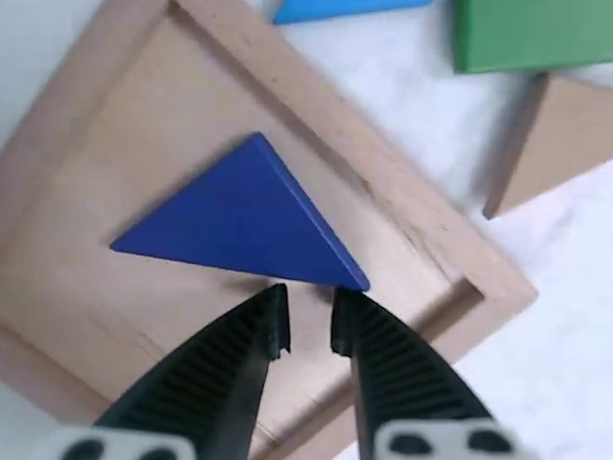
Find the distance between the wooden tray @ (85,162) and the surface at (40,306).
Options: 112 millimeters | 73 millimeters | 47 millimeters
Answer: 47 millimeters
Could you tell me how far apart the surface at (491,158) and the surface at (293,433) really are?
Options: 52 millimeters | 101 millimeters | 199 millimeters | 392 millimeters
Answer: 101 millimeters
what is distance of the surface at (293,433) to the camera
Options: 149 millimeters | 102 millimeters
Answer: 149 millimeters
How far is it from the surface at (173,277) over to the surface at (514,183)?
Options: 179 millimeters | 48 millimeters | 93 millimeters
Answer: 93 millimeters
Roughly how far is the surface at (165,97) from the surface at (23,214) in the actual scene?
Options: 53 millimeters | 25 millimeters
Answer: 53 millimeters
